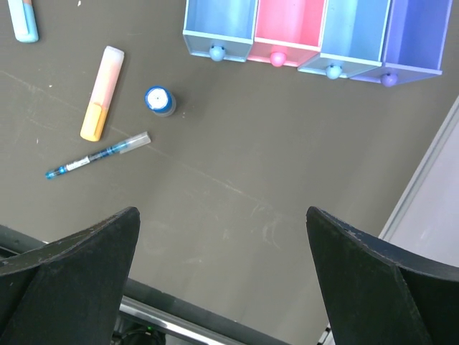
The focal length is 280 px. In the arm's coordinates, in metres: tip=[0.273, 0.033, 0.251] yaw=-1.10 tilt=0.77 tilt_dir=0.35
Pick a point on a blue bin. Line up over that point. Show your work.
Blue bin: at (219, 28)
Spot straight below the gripper: (203, 171)
Gap right in the image ≈ 0.020 m
Gap up in the image ≈ 0.182 m
Image right, in the arm's axes = (cos(yaw), sin(yaw)) = (cos(-1.10), sin(-1.10)) = (0.454, -0.891)
Image up, in the arm's axes = (-sin(yaw), cos(yaw)) = (0.891, 0.454)
Move = gap right × image right + gap up × image up = 0.020 × (0.454, -0.891) + 0.182 × (0.891, 0.454) = (0.171, 0.065) m
Goal = tip + move = (0.273, 0.033) + (0.171, 0.065) = (0.444, 0.098) m
Length of the move = √(0.171² + 0.065²) = 0.183 m
Lined up to begin with (within 0.02 m)? 0.183 ≥ 0.02, so no
